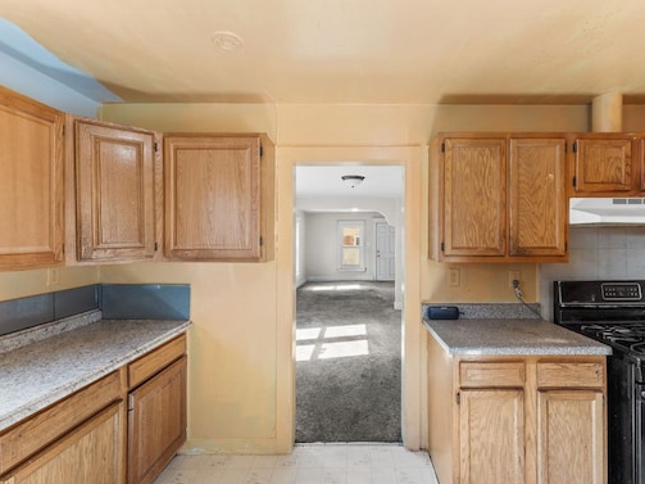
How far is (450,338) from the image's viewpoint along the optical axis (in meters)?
1.78

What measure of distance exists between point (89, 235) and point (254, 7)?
1331 mm

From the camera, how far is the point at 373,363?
3.90 m

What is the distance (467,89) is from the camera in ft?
6.49

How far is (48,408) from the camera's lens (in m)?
1.35

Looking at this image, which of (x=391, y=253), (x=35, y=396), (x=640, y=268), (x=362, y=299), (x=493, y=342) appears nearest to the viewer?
(x=35, y=396)

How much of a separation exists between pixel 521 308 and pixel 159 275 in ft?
7.95

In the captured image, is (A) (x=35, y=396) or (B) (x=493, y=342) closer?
(A) (x=35, y=396)

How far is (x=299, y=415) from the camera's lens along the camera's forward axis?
9.27 feet

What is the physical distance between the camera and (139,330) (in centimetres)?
211

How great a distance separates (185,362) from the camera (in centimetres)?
234

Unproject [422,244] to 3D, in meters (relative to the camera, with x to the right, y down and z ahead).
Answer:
(0.67, 0.01, 2.25)

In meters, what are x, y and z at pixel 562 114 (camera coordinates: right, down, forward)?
(1.60, -0.84, 2.15)

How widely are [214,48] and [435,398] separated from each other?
2.24 m

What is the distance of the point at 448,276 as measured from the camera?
2238 mm

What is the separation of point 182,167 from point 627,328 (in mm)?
2807

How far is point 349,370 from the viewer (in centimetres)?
373

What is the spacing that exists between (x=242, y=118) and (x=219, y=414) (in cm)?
198

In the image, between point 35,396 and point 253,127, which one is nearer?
point 35,396

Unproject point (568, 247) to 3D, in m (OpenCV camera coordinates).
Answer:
(1.46, 0.03, 1.92)

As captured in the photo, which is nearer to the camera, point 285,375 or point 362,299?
point 285,375

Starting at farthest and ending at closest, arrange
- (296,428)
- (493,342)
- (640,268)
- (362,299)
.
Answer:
(362,299) → (296,428) → (640,268) → (493,342)

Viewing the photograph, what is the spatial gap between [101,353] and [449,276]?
1.98 meters
